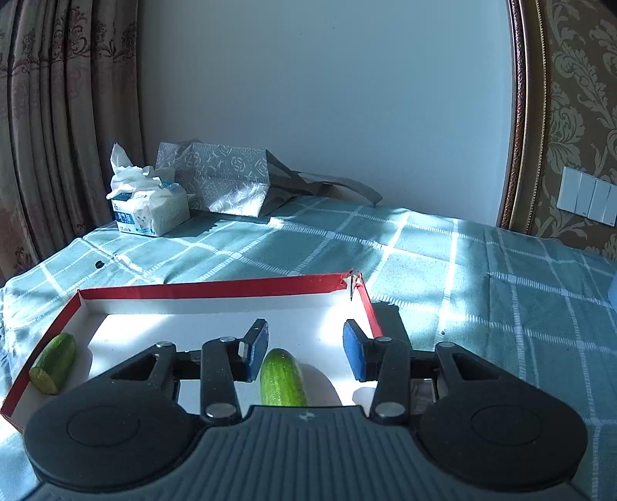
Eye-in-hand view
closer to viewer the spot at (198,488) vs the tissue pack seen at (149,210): spot at (198,488)
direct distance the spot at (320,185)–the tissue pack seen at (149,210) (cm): 36.8
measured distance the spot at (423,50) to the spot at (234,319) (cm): 64.4
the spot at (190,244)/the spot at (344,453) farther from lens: spot at (190,244)
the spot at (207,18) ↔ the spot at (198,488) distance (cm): 105.8
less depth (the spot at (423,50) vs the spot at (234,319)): spot at (234,319)
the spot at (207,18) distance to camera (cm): 64.9
